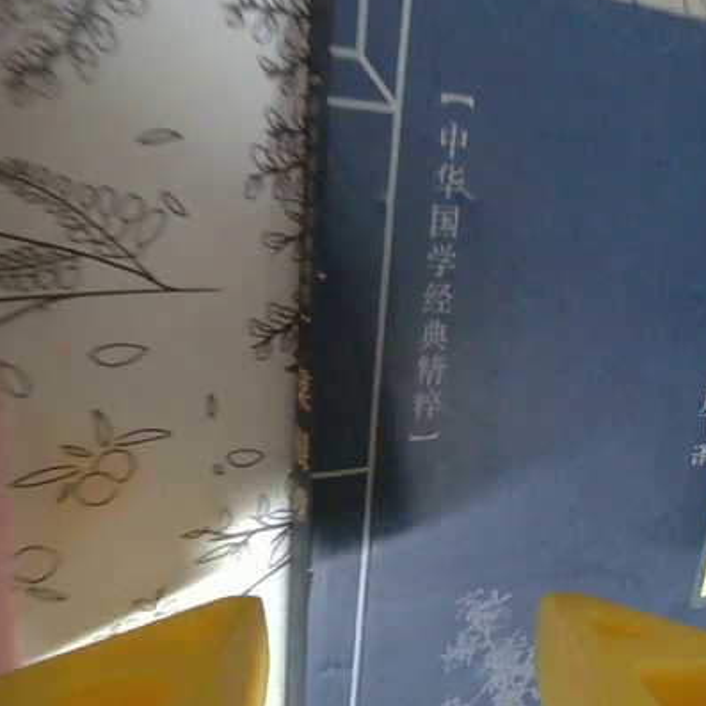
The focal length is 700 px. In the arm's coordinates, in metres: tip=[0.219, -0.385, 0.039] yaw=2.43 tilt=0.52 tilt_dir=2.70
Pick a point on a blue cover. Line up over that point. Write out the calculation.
Blue cover: pixel (616, 120)
Going straight down, the gripper lands at: (350, 563)
Gap right in the image ≈ 0.044 m
Gap up in the image ≈ 0.065 m
Image right, in the arm's axes = (cos(yaw), sin(yaw)) = (cos(2.43), sin(2.43)) = (-0.757, 0.653)
Image up, in the arm's axes = (-sin(yaw), cos(yaw)) = (-0.653, -0.757)
Move = gap right × image right + gap up × image up = 0.044 × (-0.757, 0.653) + 0.065 × (-0.653, -0.757) = (-0.076, -0.020) m
Target = tip + move = (0.219, -0.385) + (-0.076, -0.020) = (0.143, -0.405) m
Length of the move = √((-0.076)² + (-0.020)²) = 0.079 m
Lined up to begin with (within 0.02 m)? 0.079 ≥ 0.02, so no
